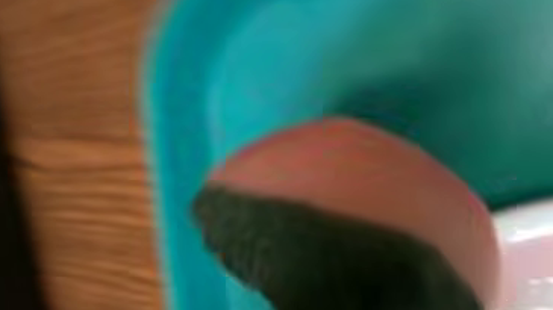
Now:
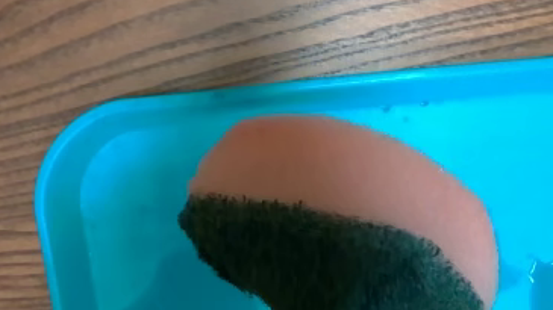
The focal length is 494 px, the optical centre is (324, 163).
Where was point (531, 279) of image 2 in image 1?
out of view
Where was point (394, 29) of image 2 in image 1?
out of view
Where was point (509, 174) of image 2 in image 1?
out of view
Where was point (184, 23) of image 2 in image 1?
out of view
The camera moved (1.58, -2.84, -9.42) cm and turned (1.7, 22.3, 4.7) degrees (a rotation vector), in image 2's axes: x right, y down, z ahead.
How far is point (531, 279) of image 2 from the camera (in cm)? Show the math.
Match in image 1: out of view, so can't triangulate
Depth ≈ 25.7 cm
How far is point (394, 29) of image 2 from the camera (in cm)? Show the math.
Match in image 1: out of view, so can't triangulate
Depth ≈ 23.6 cm
